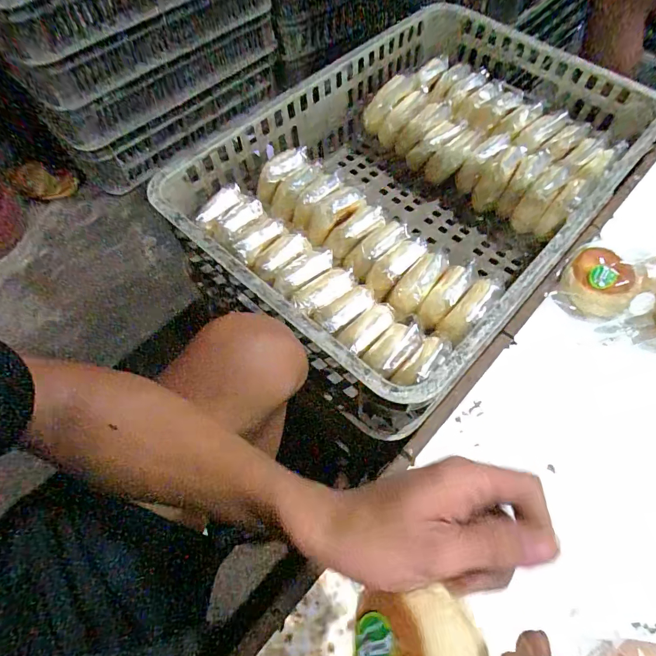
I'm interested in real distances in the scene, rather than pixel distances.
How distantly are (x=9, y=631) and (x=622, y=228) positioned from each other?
83.9 centimetres

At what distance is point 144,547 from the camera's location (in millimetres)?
364

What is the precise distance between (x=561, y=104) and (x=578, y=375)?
0.43 metres

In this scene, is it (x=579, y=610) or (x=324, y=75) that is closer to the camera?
(x=579, y=610)

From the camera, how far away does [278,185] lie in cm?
57.6

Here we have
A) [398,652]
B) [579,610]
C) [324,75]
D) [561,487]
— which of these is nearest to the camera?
[398,652]

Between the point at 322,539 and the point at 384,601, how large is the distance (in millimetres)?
49

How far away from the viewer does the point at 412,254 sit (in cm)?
49.5

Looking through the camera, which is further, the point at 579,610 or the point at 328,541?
the point at 579,610

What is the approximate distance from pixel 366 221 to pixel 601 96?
0.42 metres

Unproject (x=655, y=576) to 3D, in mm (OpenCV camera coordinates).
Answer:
(350, 265, 393)

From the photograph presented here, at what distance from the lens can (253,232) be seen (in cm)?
52.6

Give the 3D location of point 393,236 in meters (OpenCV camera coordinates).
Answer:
(0.086, -0.117, 0.514)

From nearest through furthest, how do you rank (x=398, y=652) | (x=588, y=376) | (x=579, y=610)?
(x=398, y=652) < (x=579, y=610) < (x=588, y=376)

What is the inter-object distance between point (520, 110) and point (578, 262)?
0.911 feet

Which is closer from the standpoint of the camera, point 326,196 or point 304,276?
point 304,276

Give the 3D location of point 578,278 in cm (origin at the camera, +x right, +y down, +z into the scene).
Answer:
(33.7, -6.5, 52.0)

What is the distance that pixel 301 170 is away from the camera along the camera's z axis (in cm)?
58.5

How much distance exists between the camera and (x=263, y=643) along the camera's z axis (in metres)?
0.37

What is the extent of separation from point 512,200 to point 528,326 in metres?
0.19

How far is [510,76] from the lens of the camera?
67.2 centimetres

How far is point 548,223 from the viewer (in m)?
0.56

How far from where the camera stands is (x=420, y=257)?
489 mm
